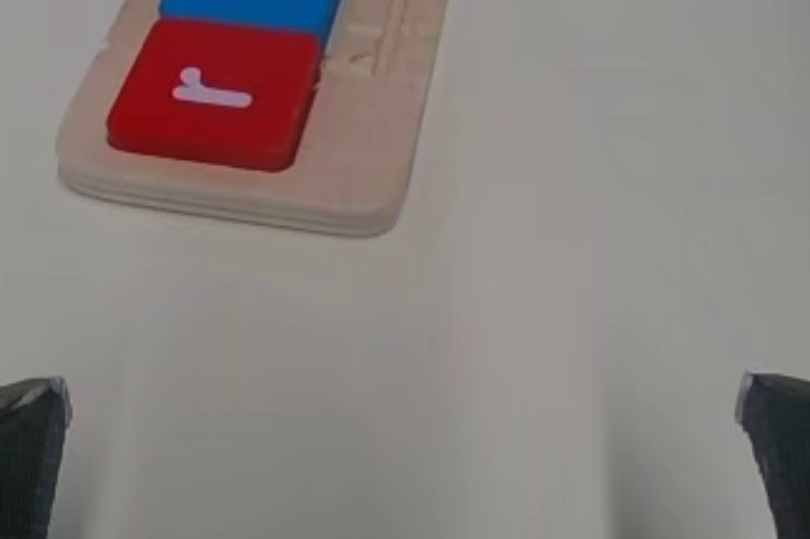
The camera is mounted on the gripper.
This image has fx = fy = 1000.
I'd like the distance from the camera to the red block at pixel (216, 91). Use a full sentence.
Answer: In camera coordinates, the red block at pixel (216, 91) has a depth of 0.183 metres.
Could you tell me the width of the red block at pixel (216, 91)? Use a full sentence.
Answer: From the image, the width of the red block at pixel (216, 91) is estimated at 0.033 metres.
